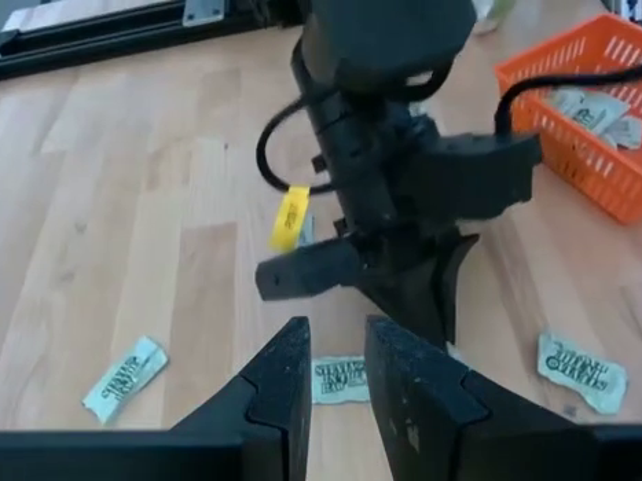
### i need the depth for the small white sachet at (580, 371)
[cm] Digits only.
26.4

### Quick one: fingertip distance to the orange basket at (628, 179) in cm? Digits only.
27.2

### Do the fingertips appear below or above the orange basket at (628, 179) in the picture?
below

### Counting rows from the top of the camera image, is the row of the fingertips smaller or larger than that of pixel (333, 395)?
smaller

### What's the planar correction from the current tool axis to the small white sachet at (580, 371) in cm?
16.2 right, then 10.2 down

